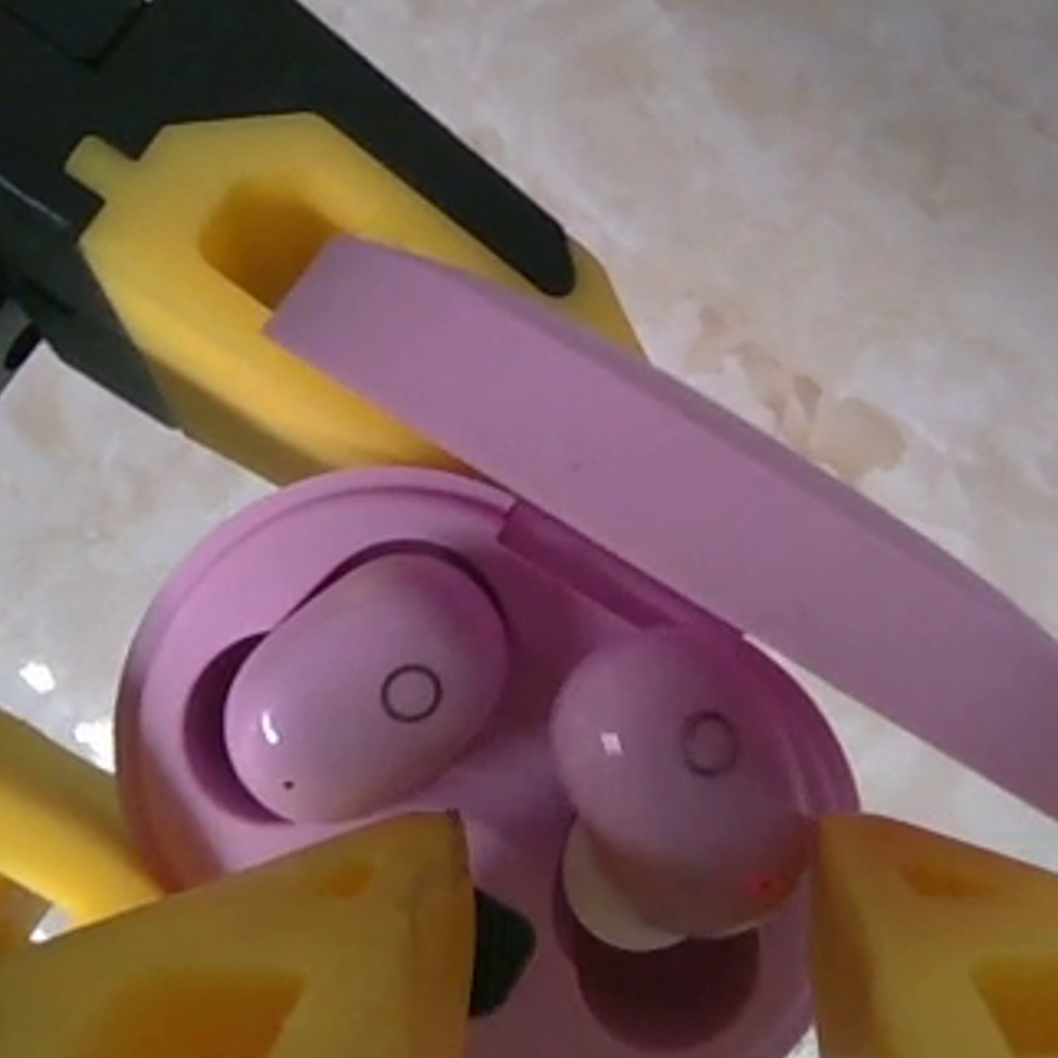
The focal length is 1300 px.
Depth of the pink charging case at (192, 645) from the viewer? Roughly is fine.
9 cm.
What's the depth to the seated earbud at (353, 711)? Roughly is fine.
9 cm.
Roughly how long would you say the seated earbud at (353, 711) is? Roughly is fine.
2 cm.
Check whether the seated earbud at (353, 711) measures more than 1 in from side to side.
No.
